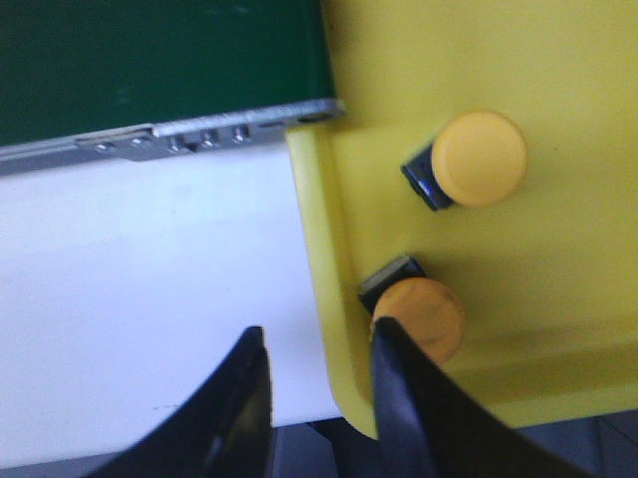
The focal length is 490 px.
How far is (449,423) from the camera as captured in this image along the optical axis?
72 mm

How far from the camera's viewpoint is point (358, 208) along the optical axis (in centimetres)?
27.4

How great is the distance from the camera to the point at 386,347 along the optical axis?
0.098 meters

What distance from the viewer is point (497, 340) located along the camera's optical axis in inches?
10.95

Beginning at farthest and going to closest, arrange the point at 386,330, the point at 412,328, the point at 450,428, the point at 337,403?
the point at 337,403 → the point at 412,328 → the point at 386,330 → the point at 450,428

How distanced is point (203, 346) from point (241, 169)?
103mm

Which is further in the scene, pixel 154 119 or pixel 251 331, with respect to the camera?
pixel 154 119

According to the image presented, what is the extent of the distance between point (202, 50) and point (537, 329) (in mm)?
227

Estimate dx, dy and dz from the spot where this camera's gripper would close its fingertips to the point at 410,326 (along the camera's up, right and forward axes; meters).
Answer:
(-0.009, 0.036, 0.085)

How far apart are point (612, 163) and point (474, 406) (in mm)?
244

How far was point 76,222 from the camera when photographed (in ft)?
0.910

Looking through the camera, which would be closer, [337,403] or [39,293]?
[337,403]

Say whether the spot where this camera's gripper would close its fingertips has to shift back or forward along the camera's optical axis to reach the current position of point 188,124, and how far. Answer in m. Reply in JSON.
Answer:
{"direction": "forward", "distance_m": 0.090}

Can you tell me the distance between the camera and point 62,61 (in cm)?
20.5

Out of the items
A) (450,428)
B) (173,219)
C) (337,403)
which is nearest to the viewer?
(450,428)

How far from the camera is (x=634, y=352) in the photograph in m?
0.270

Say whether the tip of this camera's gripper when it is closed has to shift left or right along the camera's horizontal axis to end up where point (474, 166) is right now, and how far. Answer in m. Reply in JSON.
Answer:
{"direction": "right", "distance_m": 0.061}

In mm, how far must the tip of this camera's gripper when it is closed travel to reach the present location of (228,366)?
31

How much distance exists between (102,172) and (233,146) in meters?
0.075

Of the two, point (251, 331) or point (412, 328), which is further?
point (412, 328)

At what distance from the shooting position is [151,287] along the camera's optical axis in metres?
0.279

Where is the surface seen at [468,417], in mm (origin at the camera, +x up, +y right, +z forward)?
(-28, 23, 74)

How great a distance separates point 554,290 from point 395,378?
0.727ft

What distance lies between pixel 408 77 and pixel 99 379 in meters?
0.243

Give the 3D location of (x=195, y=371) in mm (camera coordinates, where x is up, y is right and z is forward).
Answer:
(-83, -69, 282)

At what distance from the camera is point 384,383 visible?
98mm

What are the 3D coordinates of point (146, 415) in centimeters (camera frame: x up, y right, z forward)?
(-10.8, -9.7, 28.4)
